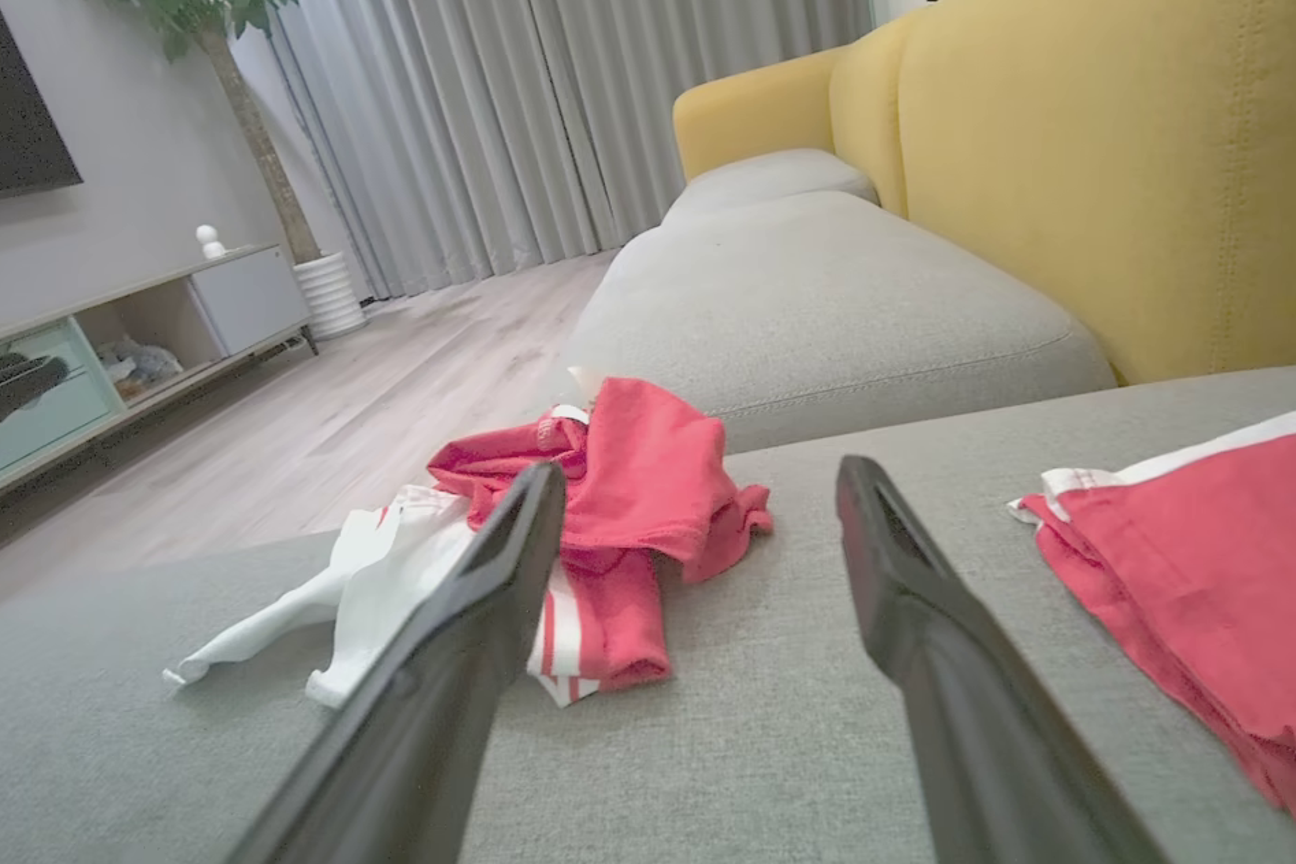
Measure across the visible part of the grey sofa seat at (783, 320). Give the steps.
Actual span ≈ 49.6 cm
Edges: (559, 359), (1016, 280)
Apparent span = √((1016 − 559)² + (359 − 280)²) = 464 px
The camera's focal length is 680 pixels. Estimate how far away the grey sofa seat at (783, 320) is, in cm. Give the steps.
Depth = focal length × actual span ÷ apparent span = 680 × 49.6 ÷ 464 = 72.7 cm
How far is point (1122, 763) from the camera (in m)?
0.187
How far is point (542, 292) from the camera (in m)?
3.020
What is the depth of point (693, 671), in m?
0.251
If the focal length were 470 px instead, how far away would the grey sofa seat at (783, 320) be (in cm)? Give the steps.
Depth = focal length × actual span ÷ apparent span = 470 × 49.6 ÷ 464 = 50.2 cm
